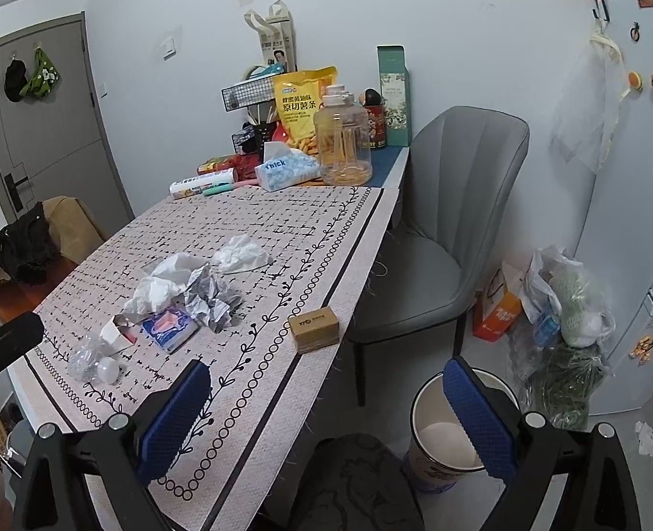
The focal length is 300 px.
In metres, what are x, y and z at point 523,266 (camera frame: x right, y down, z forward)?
(0.828, -0.004, 1.040)

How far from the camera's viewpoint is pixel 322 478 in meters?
0.30

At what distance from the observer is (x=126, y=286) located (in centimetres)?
43.3

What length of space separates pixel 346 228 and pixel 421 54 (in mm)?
745

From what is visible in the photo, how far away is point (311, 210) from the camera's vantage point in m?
0.56

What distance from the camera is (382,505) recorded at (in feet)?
0.82

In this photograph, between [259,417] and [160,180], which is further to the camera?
[160,180]

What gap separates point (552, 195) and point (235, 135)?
1.22 m

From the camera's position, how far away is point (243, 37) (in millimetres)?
901

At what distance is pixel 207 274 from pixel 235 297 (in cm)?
4.8

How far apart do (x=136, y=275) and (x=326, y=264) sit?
0.35 meters

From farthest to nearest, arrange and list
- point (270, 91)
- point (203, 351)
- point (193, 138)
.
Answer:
point (193, 138)
point (270, 91)
point (203, 351)

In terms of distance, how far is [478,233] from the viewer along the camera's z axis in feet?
2.12

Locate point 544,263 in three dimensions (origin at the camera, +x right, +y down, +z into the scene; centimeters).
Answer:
(81.7, -1.6, 88.3)

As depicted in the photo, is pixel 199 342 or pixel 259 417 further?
pixel 199 342

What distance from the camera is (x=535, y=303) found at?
0.84m

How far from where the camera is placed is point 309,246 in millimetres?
456

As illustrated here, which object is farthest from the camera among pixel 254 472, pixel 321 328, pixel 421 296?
pixel 421 296

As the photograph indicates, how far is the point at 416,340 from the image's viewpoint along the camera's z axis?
115.8cm

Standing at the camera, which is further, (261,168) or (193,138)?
(193,138)

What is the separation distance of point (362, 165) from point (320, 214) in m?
0.19

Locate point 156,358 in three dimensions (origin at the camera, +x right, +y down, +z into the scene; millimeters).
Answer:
(-204, 110, 298)

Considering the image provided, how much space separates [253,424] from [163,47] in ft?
5.32
